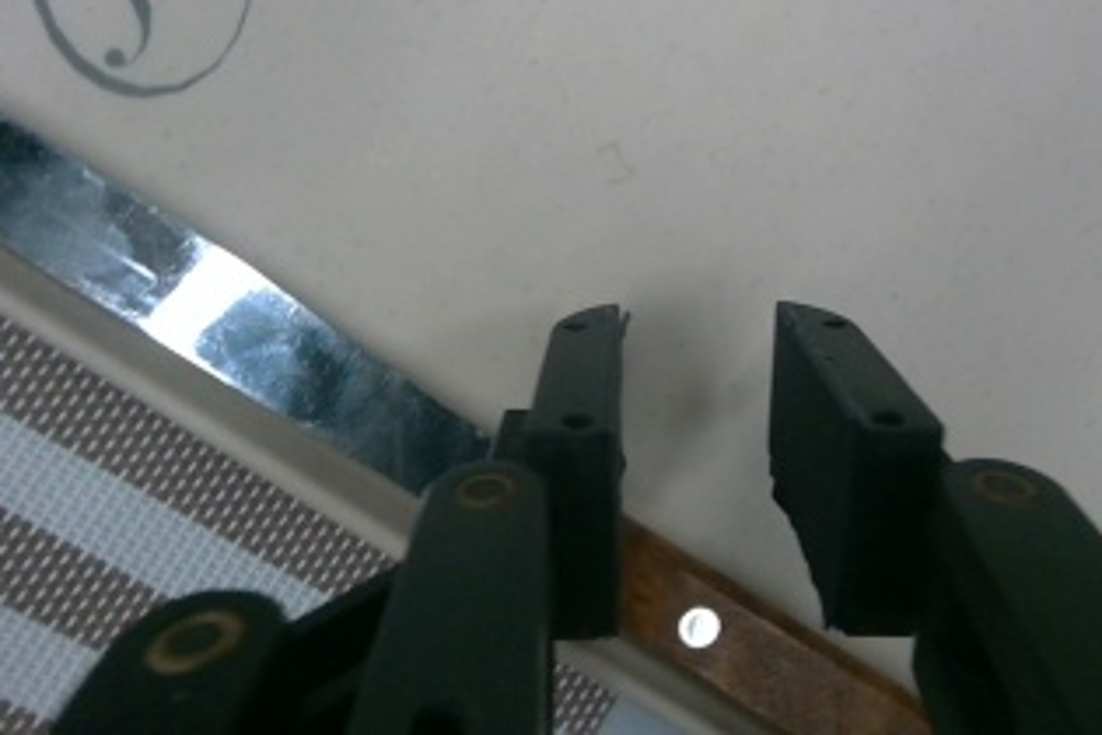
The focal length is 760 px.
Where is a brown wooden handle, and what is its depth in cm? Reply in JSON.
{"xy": [774, 666], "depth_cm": 11.9}
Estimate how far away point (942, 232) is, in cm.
12.8
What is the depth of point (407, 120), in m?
0.11
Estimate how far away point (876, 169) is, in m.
0.13
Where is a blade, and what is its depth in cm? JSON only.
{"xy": [120, 250], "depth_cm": 10.7}
